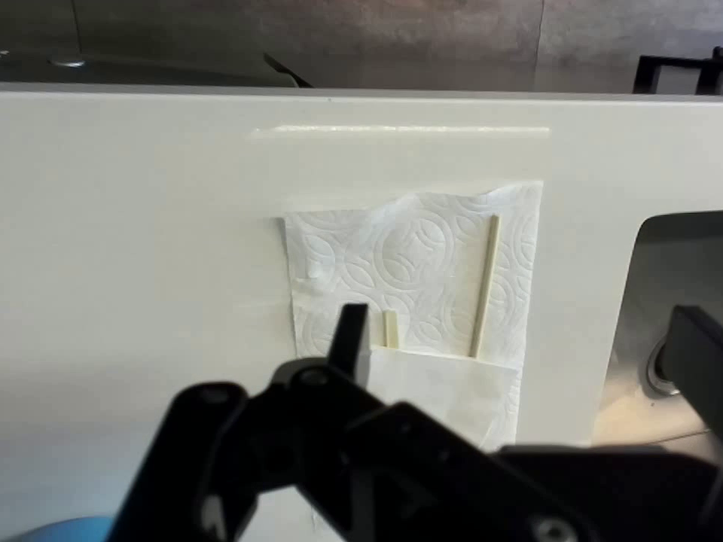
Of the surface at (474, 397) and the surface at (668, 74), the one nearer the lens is the surface at (474, 397).
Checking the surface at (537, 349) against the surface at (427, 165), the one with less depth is the surface at (427, 165).
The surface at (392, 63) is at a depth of 44 inches.
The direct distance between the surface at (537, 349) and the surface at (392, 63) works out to 33 inches.
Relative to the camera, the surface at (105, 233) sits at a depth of 13 inches.
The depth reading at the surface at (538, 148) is 14 inches.
